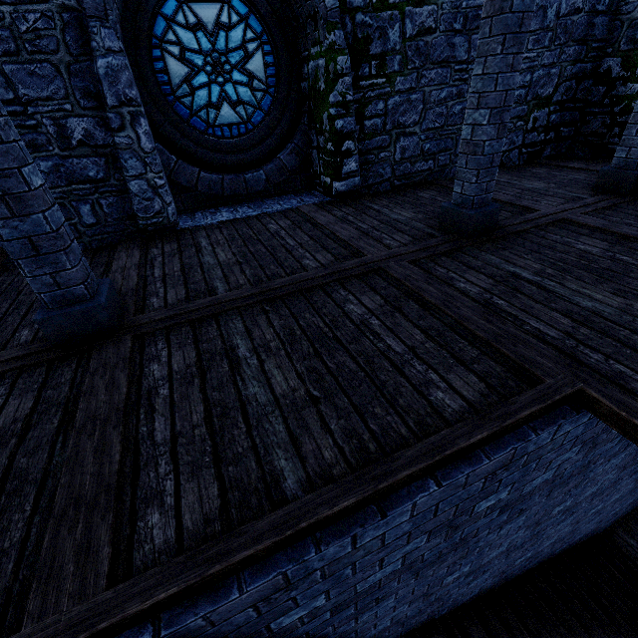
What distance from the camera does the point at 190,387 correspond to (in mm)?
2396

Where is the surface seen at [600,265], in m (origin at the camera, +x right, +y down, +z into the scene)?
(3.04, -0.58, 3.45)

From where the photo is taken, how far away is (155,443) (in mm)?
2018

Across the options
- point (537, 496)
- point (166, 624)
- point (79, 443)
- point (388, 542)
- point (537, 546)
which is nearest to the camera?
point (166, 624)

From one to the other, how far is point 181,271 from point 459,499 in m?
3.78

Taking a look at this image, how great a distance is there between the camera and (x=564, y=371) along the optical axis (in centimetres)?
221

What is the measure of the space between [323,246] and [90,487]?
11.6ft

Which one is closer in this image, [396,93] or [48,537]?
[48,537]

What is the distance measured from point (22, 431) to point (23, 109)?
4181 mm

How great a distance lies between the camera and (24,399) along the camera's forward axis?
95.4 inches

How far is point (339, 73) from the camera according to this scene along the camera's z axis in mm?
4938

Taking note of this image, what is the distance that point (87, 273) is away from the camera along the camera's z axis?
2857 mm

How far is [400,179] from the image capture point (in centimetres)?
658

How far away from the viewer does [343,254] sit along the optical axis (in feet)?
13.5

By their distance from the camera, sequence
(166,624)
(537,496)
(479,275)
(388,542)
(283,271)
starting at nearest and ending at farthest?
(166,624)
(388,542)
(537,496)
(479,275)
(283,271)

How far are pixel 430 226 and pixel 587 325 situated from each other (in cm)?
258

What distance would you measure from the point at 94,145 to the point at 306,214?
3.17 metres

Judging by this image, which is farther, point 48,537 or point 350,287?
point 350,287

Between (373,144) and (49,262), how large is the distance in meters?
5.45

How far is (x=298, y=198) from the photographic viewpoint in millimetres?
6391

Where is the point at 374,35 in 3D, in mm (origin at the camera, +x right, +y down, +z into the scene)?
(883, -4525, 5090)

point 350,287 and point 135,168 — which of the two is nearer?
point 350,287

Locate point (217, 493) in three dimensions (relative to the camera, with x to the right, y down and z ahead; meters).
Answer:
(-0.55, 0.95, 1.73)
